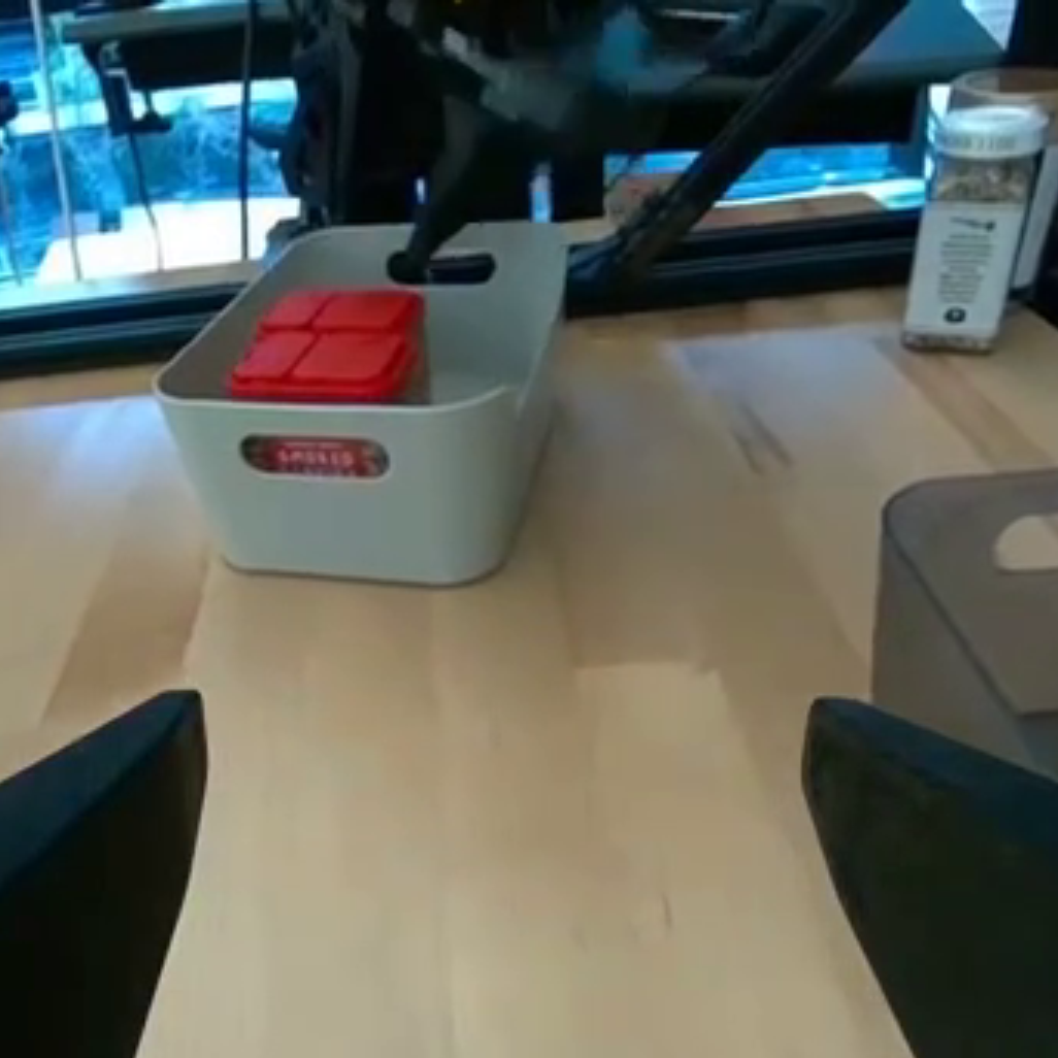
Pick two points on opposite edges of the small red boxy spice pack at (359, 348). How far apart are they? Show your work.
Actual size ≈ 6.5 cm
Opposite edges: (252, 348), (422, 348)
Size in pixels = 422 - 252 = 170 px
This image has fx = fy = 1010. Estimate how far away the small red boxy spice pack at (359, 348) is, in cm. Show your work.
Depth = focal length * actual size / size in pixels = 1010 * 6.5 / 170 = 38.6 cm
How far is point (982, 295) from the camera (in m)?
0.473
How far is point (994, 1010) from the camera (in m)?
0.076
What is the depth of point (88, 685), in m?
0.363
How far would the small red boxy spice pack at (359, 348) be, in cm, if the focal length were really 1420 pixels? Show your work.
Depth = focal length * actual size / size in pixels = 1420 * 6.5 / 170 = 54.3 cm
